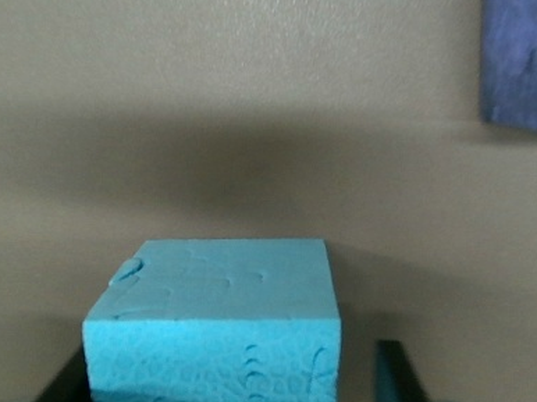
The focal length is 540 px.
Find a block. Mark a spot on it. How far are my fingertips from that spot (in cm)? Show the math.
Where the fingertips would meet: pixel (244, 360), depth ≈ 16.4 cm
Block: pixel (210, 337), depth ≈ 12.1 cm
Ahead = object depth - fingertip depth = 12.1 - 16.4 = -4.3 cm
Right of the fingertips ≈ -0.5 cm
Down from the fingertips ≈ -2.2 cm
Straight-line distance = sqrt(ahead^2 + right^2 + down^2) = sqrt((-4.3)^2 + (-0.5)^2 + (-2.2)^2) = 4.9 cm
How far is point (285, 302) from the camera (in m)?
0.13
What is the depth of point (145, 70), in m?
0.17
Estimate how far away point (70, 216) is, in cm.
17.7
